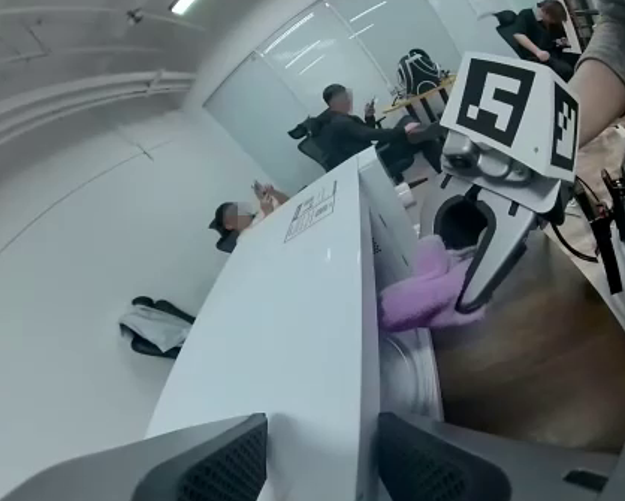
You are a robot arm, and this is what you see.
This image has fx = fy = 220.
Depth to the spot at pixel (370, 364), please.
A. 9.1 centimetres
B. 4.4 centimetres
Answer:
A
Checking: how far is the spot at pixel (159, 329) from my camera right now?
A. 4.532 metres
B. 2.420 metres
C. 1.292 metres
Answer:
C
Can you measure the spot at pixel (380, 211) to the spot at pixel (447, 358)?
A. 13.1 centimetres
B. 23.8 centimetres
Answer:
B
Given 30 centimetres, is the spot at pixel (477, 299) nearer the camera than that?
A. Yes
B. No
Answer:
A
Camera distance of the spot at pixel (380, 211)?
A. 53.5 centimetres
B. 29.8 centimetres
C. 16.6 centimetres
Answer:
B
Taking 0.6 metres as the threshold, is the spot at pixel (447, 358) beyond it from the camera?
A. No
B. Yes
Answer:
A
